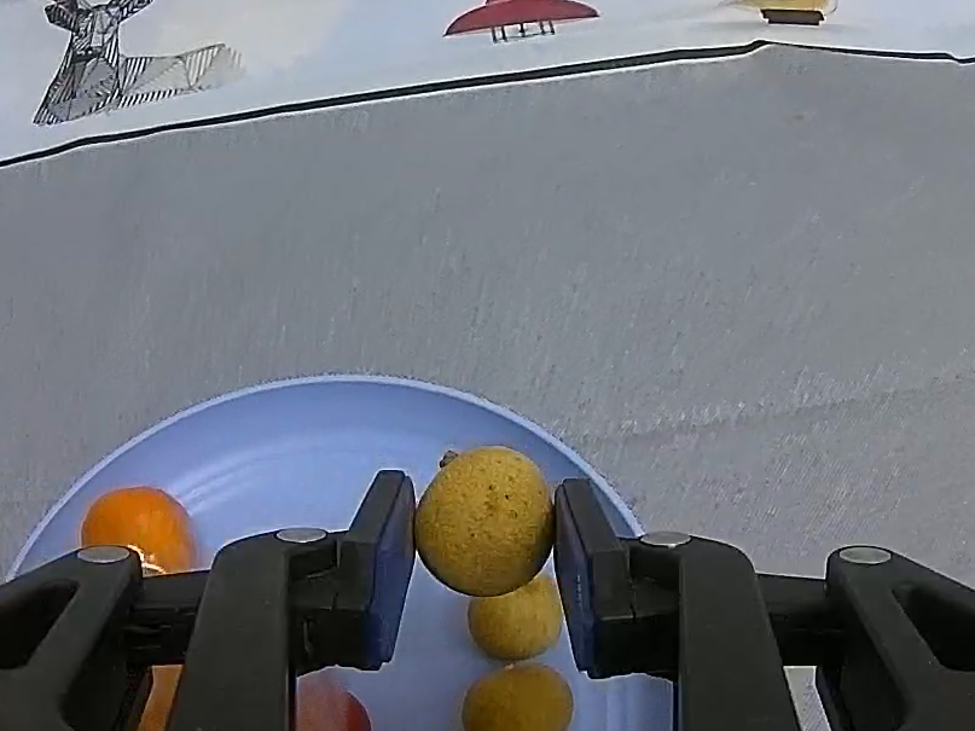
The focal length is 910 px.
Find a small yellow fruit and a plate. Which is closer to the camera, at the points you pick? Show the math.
Small yellow fruit: pixel (483, 520), depth: about 13.0 cm
Plate: pixel (283, 454), depth: about 28.2 cm
Comparison: 13.0 < 28.2
Closer to the camera: small yellow fruit
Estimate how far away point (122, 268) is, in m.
0.366
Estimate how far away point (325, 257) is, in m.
0.359
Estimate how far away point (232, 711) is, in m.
0.063
